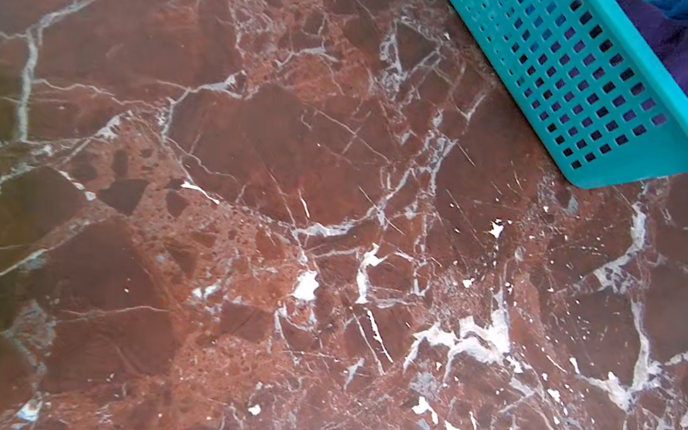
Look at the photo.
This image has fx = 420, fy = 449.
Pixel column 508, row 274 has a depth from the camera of 34 cm.
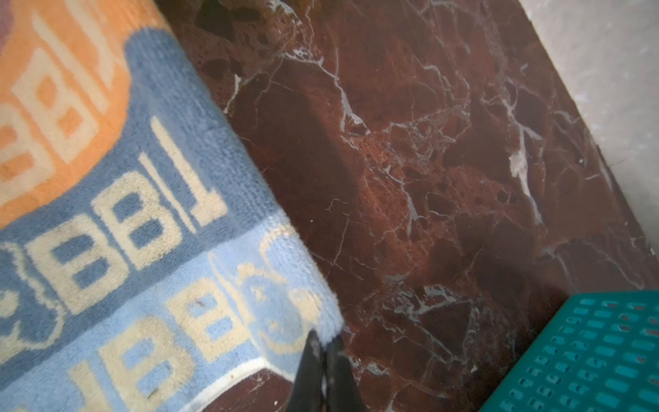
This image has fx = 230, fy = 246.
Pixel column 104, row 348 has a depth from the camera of 13 cm.
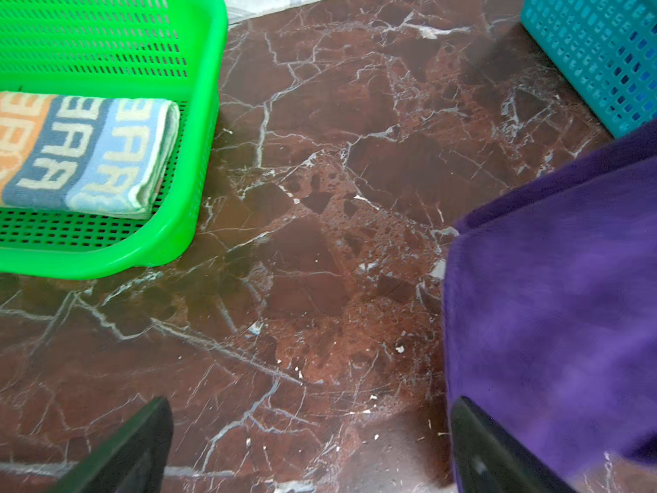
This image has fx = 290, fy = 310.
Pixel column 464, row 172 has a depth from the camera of 31 cm.
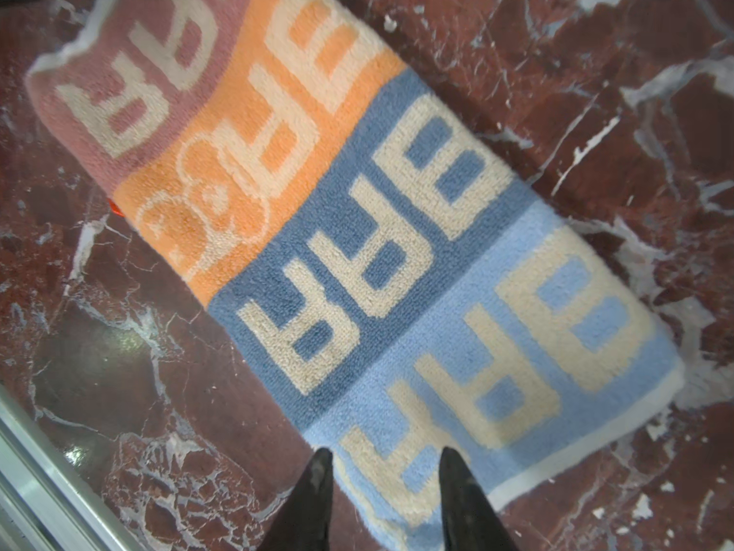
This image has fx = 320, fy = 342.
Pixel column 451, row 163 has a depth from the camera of 11 cm.
